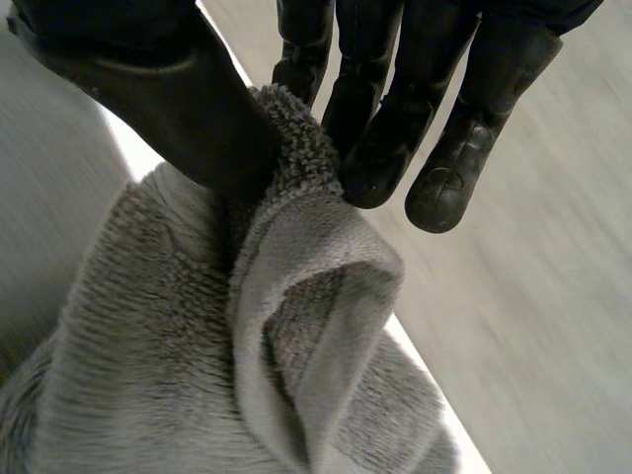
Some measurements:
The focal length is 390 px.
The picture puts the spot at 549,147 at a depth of 500 mm.
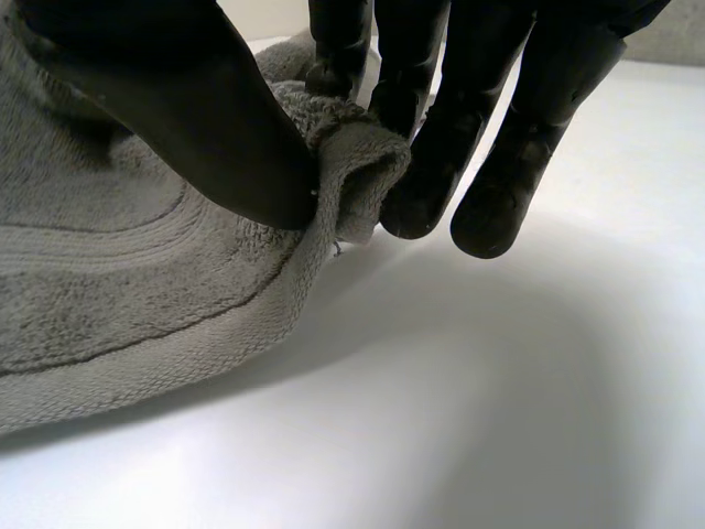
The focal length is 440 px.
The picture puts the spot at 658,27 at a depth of 565 mm.
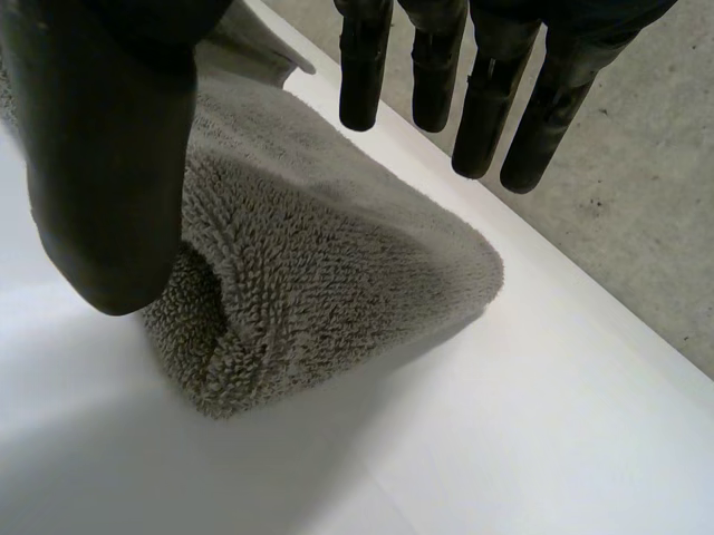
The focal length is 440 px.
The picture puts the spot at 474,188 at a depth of 597 mm.
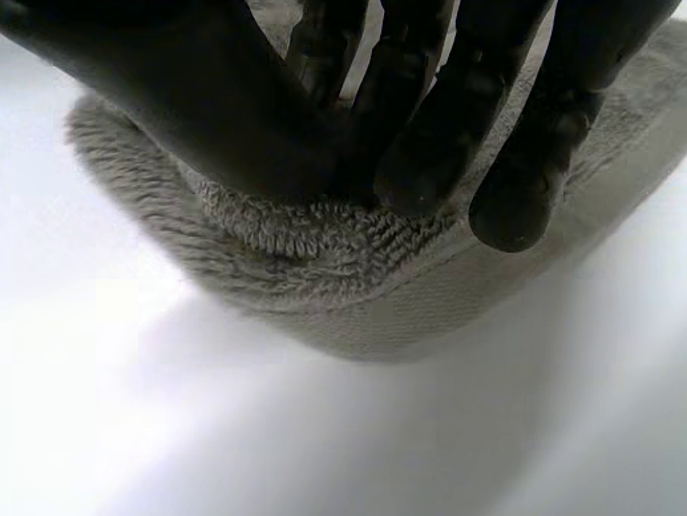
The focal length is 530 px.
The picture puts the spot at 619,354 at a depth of 135 mm.
